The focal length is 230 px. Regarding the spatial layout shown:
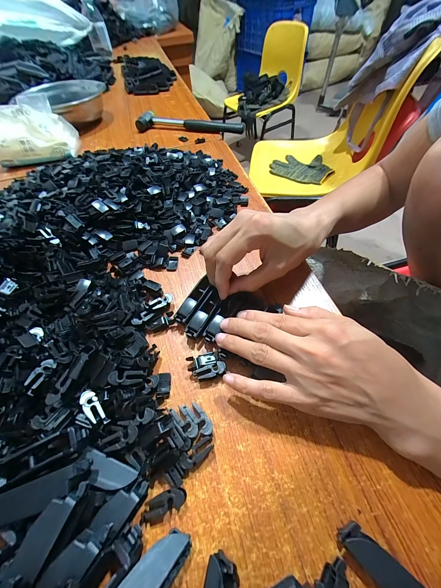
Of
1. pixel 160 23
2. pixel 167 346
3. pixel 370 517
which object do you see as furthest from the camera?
pixel 160 23

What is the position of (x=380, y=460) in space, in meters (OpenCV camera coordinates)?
(0.118, 0.122, 0.168)

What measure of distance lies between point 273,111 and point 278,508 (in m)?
1.822

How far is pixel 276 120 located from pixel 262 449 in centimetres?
183.9

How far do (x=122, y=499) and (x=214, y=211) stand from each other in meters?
0.316

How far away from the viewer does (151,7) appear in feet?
3.936

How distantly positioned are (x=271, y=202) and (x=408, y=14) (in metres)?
0.469

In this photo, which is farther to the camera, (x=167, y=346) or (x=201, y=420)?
(x=167, y=346)

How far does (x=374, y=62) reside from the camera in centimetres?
57.1

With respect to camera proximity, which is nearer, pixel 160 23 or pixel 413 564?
pixel 413 564

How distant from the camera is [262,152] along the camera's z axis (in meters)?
0.837

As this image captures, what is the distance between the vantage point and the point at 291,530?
150mm

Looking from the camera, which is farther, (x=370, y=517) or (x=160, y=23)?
(x=160, y=23)

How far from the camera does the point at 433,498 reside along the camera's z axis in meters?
0.155

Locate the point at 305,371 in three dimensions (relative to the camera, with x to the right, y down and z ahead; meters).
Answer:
(0.060, 0.054, 0.160)

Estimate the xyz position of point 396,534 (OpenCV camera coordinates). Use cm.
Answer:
(11.3, 15.5, 14.7)

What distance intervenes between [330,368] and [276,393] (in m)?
0.042

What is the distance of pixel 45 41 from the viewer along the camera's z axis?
70.9 cm

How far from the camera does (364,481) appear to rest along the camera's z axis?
0.530 feet

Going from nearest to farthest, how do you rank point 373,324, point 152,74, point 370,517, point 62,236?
point 370,517 < point 62,236 < point 373,324 < point 152,74

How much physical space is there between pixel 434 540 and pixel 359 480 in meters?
0.047

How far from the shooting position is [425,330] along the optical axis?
33.0 centimetres

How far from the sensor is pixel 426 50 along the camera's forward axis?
46.7 centimetres
